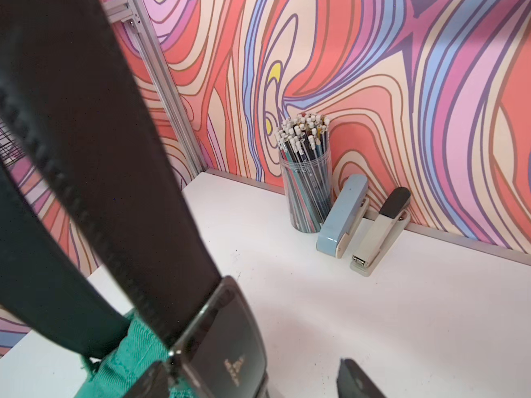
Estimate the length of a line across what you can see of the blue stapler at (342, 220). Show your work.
Actual size: about 15.4 cm
Endpoints: (325, 253), (366, 177)
Apparent size = sqrt((366 - 325)^2 + (253 - 177)^2) = 86 px
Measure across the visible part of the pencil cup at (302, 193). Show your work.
Actual size: about 7.7 cm
Endpoints: (286, 196), (331, 189)
Apparent size = sqrt((331 - 286)^2 + (196 - 189)^2) = 46 px
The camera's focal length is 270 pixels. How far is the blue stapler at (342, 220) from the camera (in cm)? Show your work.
Distance from the camera = focal length * actual size / apparent size = 270 * 15.4 / 86 = 48.3 cm
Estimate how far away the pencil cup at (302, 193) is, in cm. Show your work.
Distance from the camera = focal length * actual size / apparent size = 270 * 7.7 / 46 = 45.2 cm
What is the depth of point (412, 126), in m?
0.410
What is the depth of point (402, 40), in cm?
35.6
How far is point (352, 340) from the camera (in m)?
0.373
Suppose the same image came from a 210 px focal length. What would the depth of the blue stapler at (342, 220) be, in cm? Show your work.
Distance from the camera = focal length * actual size / apparent size = 210 * 15.4 / 86 = 37.6 cm
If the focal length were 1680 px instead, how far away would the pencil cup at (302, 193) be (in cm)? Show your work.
Distance from the camera = focal length * actual size / apparent size = 1680 * 7.7 / 46 = 281.2 cm
